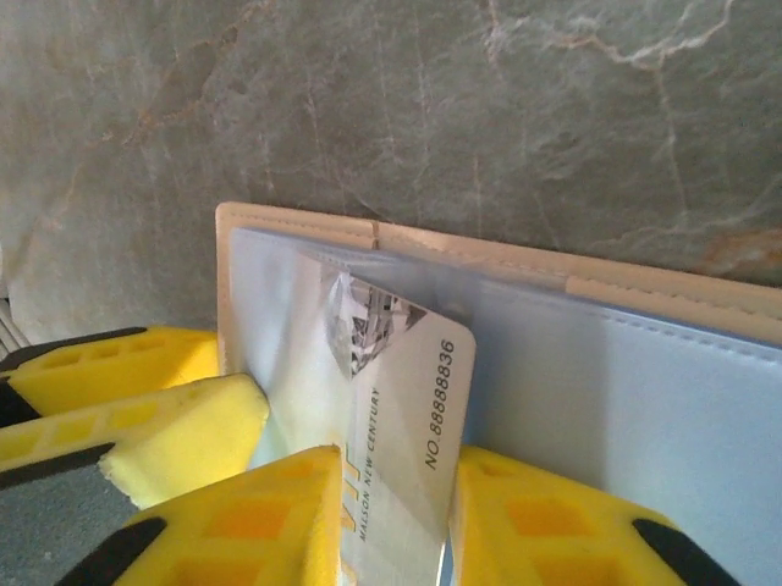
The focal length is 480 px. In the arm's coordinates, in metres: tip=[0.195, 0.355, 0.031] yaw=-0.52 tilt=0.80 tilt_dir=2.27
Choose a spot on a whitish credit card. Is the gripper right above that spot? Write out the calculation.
Whitish credit card: pixel (409, 391)
Going straight down, the gripper lands at: (397, 468)
Error right in the picture ≈ 0.006 m
Error up in the picture ≈ 0.018 m
Picture right, in the arm's axes = (cos(yaw), sin(yaw)) = (cos(-0.52), sin(-0.52)) = (0.868, -0.497)
Picture up, in the arm's axes = (-sin(yaw), cos(yaw)) = (0.497, 0.868)
Move = error right * picture right + error up * picture up = 0.006 * (0.868, -0.497) + 0.018 * (0.497, 0.868) = (0.014, 0.013) m
Goal = tip + move = (0.195, 0.355) + (0.014, 0.013) = (0.209, 0.368) m
Length of the move = sqrt(0.014^2 + 0.013^2) = 0.019 m
Lined up (within 0.02 m)? 0.019 < 0.02, so yes
